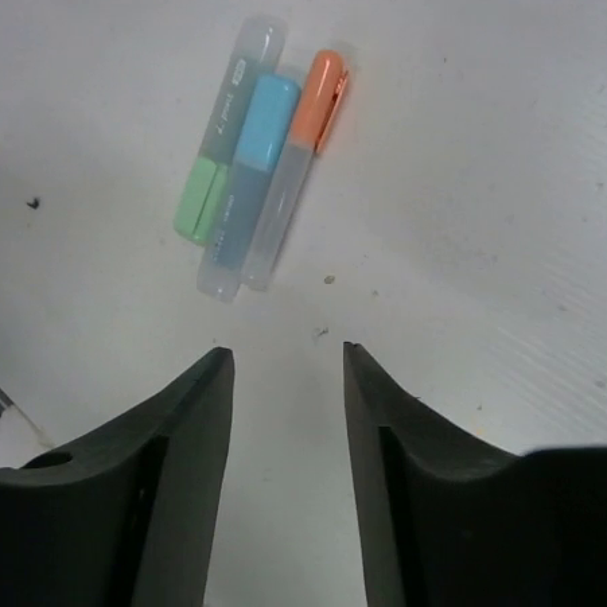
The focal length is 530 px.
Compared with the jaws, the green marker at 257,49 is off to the left.
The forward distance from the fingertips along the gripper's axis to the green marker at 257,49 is eighteen centimetres.
